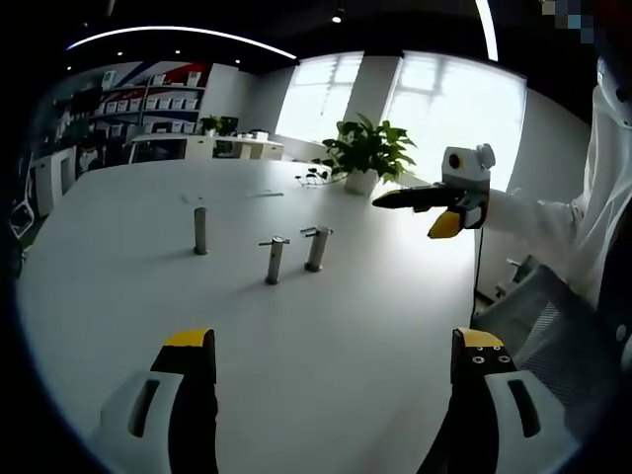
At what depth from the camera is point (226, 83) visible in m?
3.78

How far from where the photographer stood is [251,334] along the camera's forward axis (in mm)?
182

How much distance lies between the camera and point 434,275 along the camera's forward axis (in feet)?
1.35

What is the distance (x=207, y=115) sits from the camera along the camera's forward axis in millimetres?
3917

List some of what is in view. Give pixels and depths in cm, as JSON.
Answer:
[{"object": "white table", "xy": [326, 341], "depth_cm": 20.2}]

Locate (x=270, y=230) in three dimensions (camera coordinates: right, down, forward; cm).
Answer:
(-11.3, -2.1, 38.6)

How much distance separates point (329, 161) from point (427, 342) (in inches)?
29.73

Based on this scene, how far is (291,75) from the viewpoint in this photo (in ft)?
11.54

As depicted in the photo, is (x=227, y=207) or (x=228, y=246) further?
(x=227, y=207)

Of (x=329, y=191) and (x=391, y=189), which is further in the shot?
(x=391, y=189)

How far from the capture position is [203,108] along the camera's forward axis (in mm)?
3732

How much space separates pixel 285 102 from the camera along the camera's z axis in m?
3.75

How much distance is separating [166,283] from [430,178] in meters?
2.65

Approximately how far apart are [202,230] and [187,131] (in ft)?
18.19

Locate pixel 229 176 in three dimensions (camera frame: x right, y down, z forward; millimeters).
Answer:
(-356, -233, 659)

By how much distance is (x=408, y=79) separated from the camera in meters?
2.10

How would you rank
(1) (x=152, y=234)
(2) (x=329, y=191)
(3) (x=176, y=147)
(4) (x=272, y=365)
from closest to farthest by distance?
(4) (x=272, y=365)
(1) (x=152, y=234)
(2) (x=329, y=191)
(3) (x=176, y=147)

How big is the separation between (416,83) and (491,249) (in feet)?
7.65
